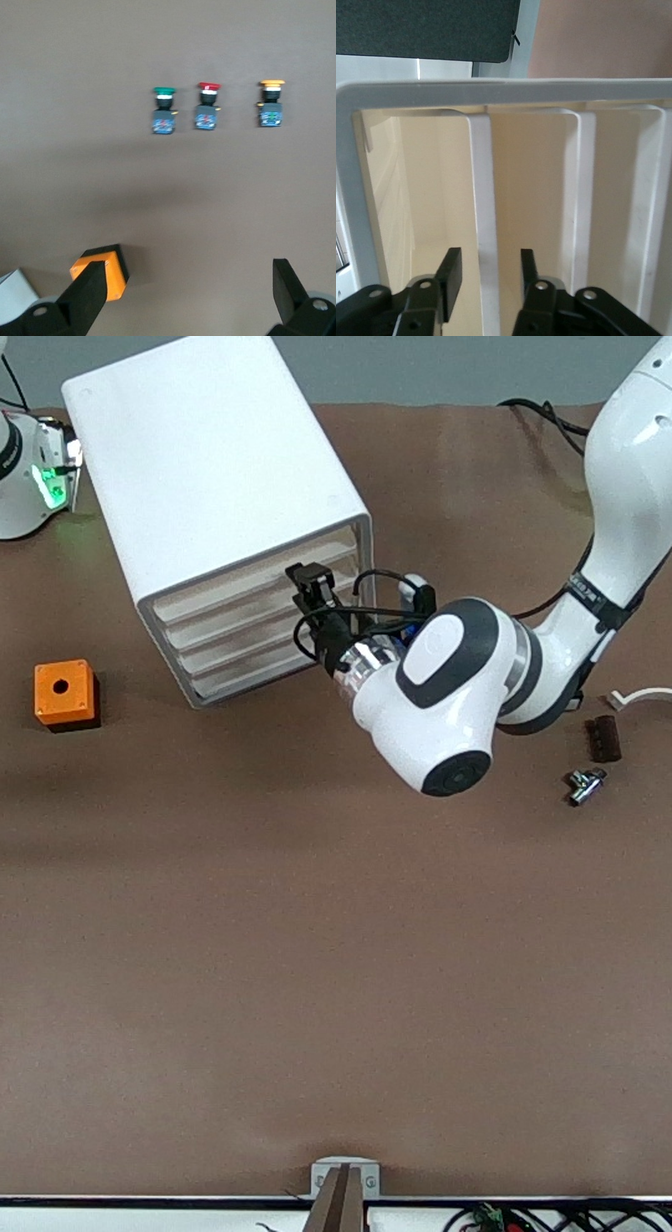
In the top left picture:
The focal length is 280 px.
Question: How far is the yellow button at [271, 103] from my fingertips?
A) 0.377 metres
B) 0.267 metres
Answer: A

